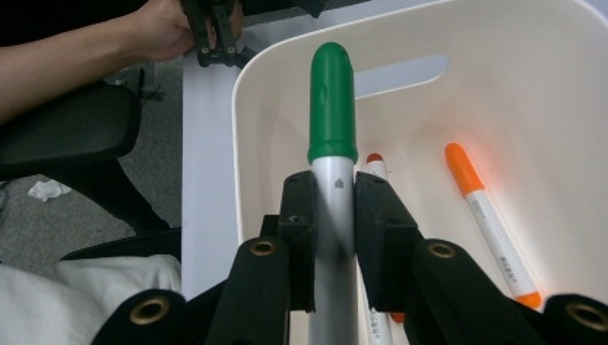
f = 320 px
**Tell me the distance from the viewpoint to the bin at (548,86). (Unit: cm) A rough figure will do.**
18 cm.

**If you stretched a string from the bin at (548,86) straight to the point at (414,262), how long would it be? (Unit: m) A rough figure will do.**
0.18 m.

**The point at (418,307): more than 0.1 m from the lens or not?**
No.

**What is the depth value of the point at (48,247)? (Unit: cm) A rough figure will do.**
105 cm.

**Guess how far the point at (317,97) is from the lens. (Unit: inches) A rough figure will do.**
5 in.

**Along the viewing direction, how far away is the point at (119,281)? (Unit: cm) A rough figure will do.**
36 cm.

